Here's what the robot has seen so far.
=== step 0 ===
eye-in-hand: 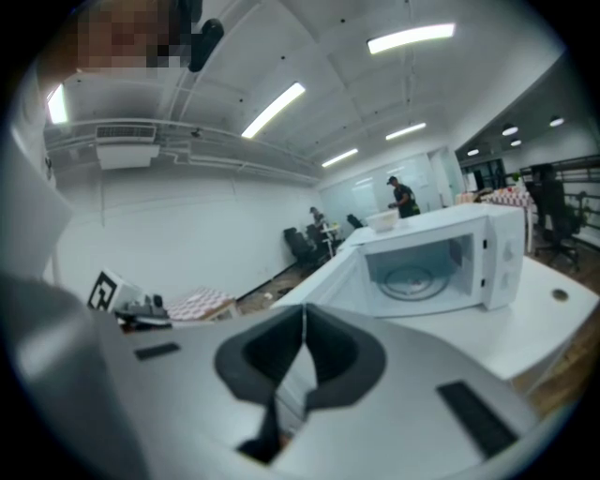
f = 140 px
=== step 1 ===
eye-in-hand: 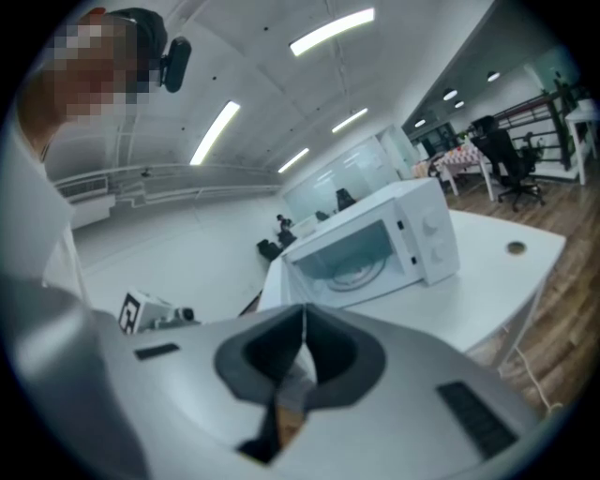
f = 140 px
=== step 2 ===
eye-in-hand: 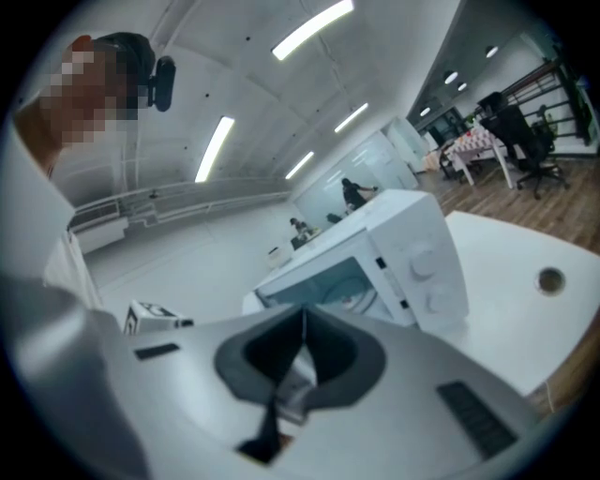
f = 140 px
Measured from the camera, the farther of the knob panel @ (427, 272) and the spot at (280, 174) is the spot at (280, 174).
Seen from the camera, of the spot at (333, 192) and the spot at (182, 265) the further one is the spot at (333, 192).
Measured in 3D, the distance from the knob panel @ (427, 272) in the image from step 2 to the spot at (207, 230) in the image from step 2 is 12.5 feet.
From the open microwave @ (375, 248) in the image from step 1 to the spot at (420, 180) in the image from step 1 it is 1.0 feet.
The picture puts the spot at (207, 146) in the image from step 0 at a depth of 7.7 feet.
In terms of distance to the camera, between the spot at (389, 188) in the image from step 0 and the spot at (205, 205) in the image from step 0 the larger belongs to the spot at (389, 188) in the image from step 0.
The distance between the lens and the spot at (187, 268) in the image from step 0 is 6.8 feet.
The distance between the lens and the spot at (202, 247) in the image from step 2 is 9.1 feet.
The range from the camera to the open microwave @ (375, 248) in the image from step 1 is 1.7 feet.
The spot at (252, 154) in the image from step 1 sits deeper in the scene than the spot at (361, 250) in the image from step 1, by 11.8 feet.
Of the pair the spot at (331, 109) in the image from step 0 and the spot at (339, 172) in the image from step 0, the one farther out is the spot at (339, 172) in the image from step 0.
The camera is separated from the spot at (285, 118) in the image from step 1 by 11.0 feet.
